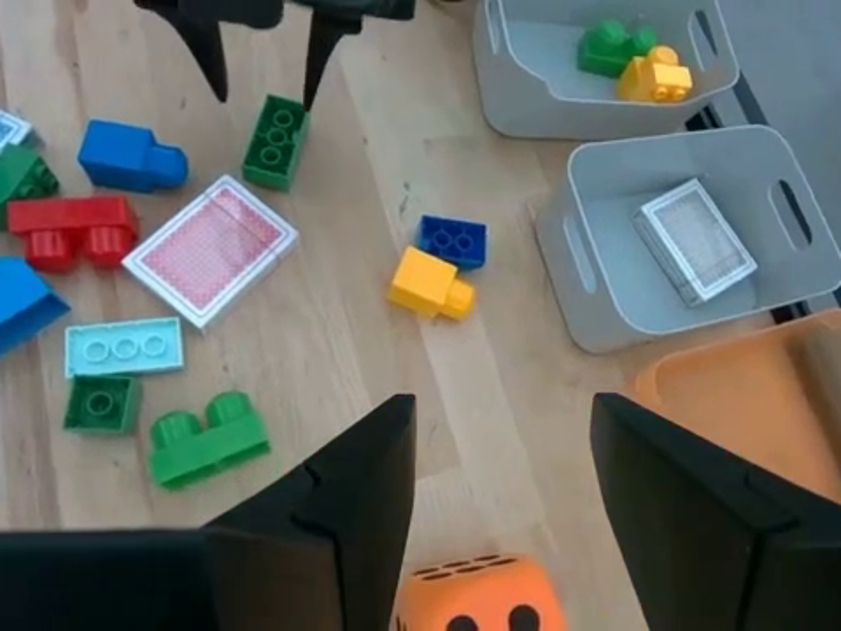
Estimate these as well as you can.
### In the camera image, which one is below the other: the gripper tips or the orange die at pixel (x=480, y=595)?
the orange die at pixel (x=480, y=595)

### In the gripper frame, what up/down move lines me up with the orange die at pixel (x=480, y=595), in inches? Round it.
down: 7

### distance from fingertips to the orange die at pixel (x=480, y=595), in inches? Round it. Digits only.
8

